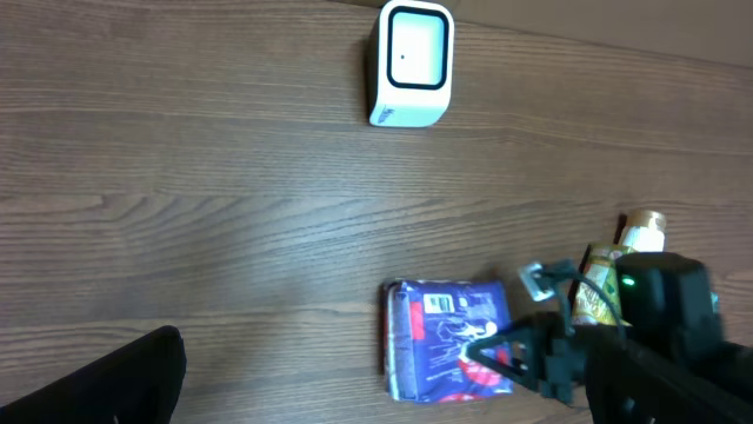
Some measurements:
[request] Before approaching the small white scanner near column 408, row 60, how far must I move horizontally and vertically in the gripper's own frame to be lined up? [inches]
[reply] Right by 1.3 in, up by 1.5 in.
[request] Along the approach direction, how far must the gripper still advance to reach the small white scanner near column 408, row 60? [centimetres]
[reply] 38.2 cm.
